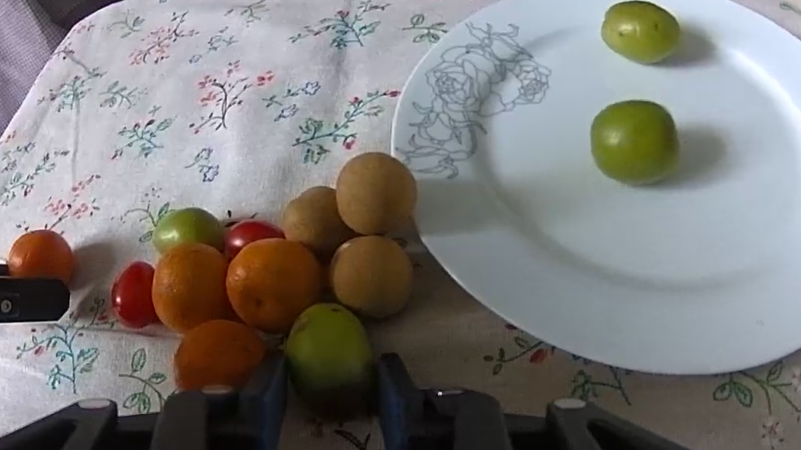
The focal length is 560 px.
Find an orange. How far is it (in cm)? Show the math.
Position in the image: (275, 279)
Edge pixels: (238, 315), (307, 248)
Span in pixels = sqrt((307 - 238)^2 + (315 - 248)^2) = 96 px
Real span: about 3.2 cm
Distance = focal length * real span / span in pixels = 560 * 3.2 / 96 = 18.7 cm
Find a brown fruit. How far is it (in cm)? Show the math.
Position in the image: (372, 269)
Edge pixels: (330, 277), (412, 277)
Span in pixels = 412 - 330 = 82 px
Real span: about 2.6 cm
Distance = focal length * real span / span in pixels = 560 * 2.6 / 82 = 17.8 cm
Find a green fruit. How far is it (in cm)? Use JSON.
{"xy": [635, 143], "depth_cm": 16.9}
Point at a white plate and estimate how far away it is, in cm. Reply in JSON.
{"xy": [727, 266], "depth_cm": 15.2}
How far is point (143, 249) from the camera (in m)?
0.247
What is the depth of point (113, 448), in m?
0.084
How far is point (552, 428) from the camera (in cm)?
8.4
